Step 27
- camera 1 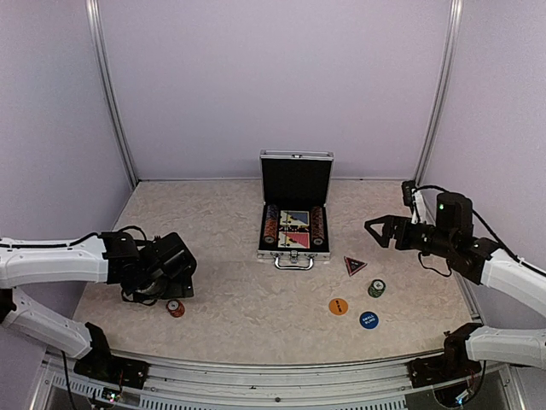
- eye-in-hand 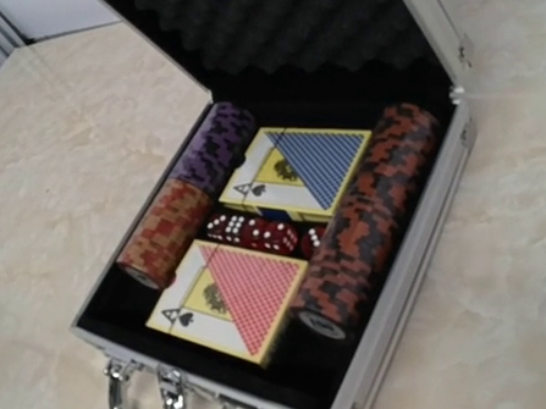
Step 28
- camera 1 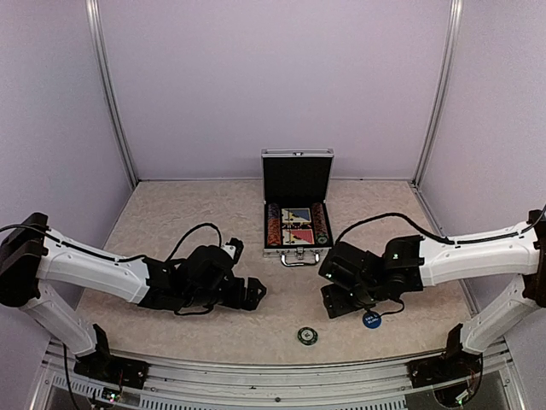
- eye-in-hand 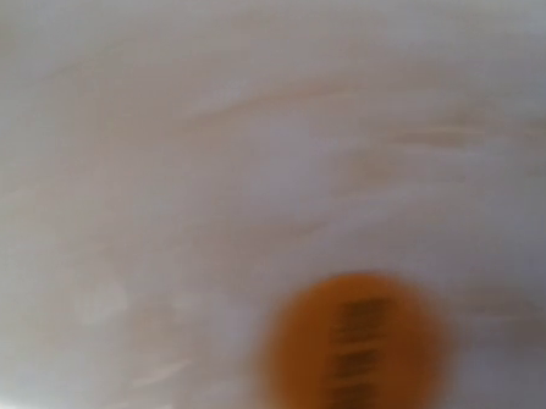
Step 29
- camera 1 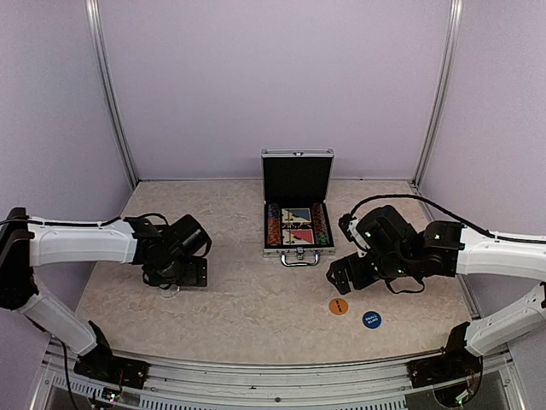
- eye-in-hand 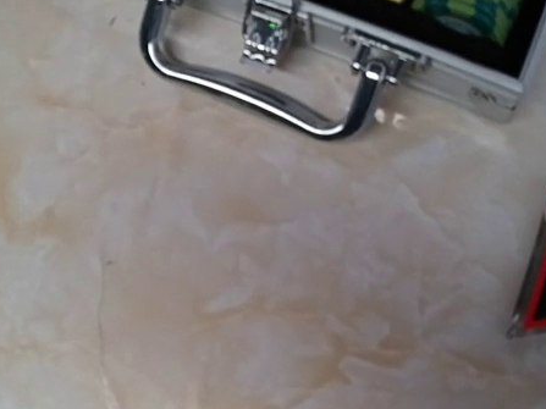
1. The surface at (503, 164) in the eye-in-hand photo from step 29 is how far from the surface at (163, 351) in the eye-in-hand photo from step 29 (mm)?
approx. 156 mm
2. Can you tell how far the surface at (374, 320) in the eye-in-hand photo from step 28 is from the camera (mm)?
approx. 166 mm
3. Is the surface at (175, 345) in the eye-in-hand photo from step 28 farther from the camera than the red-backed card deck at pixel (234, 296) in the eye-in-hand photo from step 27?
no
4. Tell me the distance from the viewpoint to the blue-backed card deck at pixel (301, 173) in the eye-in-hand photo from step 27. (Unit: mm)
approx. 390 mm
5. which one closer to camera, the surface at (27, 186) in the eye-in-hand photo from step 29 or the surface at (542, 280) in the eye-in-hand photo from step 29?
the surface at (542, 280) in the eye-in-hand photo from step 29
